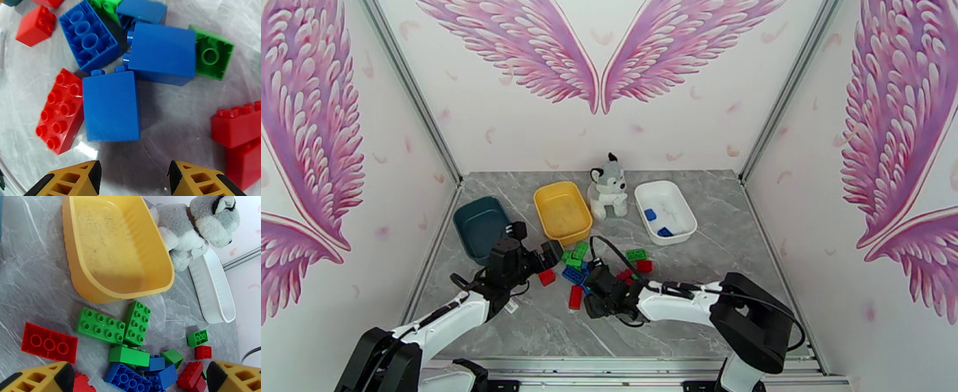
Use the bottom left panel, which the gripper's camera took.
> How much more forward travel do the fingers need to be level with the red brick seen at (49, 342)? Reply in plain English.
The forward offset of the red brick seen at (49, 342) from the gripper's fingertips along the tool axis is 44 mm.
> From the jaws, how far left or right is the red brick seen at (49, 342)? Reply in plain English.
The lateral shift required before the jaws line up with the red brick seen at (49, 342) is 101 mm left.
